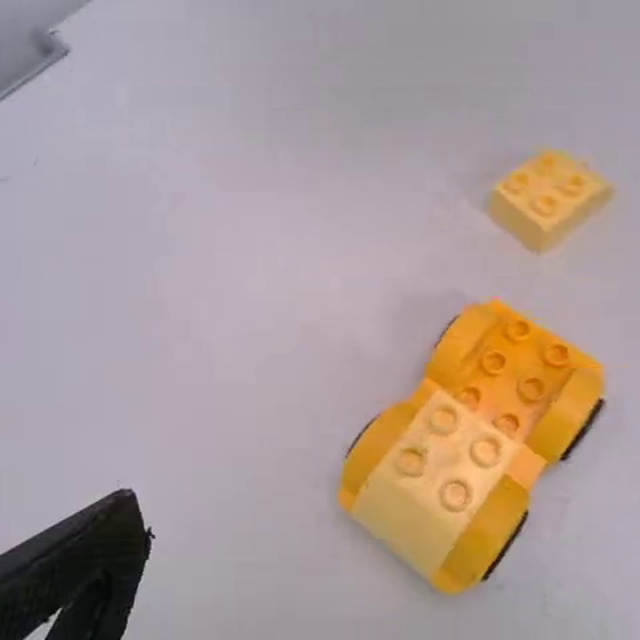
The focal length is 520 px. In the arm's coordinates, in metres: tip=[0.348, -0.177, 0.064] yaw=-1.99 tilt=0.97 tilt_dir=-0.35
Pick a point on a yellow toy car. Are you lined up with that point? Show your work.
Yellow toy car: at (443, 452)
Going straight down, the gripper lands at: (421, 551)
Error right in the picture ≈ 0.007 m
Error up in the picture ≈ 0.027 m
Picture right, in the arm's axes = (cos(yaw), sin(yaw)) = (cos(-1.99), sin(-1.99)) = (-0.407, -0.913)
Picture up, in the arm's axes = (-sin(yaw), cos(yaw)) = (0.913, -0.407)
Move = error right × picture right + error up × picture up = 0.007 × (-0.407, -0.913) + 0.027 × (0.913, -0.407) = (0.022, -0.017) m
Target = tip + move = (0.348, -0.177) + (0.022, -0.017) = (0.370, -0.194) m
Length of the move = √(0.022² + (-0.017)²) = 0.028 m
Lined up (within 0.02 m)? 0.028 ≥ 0.02, so no
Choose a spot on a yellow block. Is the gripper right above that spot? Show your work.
Yellow block: at (550, 202)
Going straight down, the gripper lands at: (421, 551)
Error right in the picture ≈ 0.058 m
Error up in the picture ≈ 0.136 m
Picture right, in the arm's axes = (cos(yaw), sin(yaw)) = (cos(-1.99), sin(-1.99)) = (-0.407, -0.913)
Picture up, in the arm's axes = (-sin(yaw), cos(yaw)) = (0.913, -0.407)
Move = error right × picture right + error up × picture up = 0.058 × (-0.407, -0.913) + 0.136 × (0.913, -0.407) = (0.101, -0.108) m
Target = tip + move = (0.348, -0.177) + (0.101, -0.108) = (0.449, -0.285) m
Length of the move = √(0.101² + (-0.108)²) = 0.148 m
Lined up (within 0.02 m)? 0.148 ≥ 0.02, so no
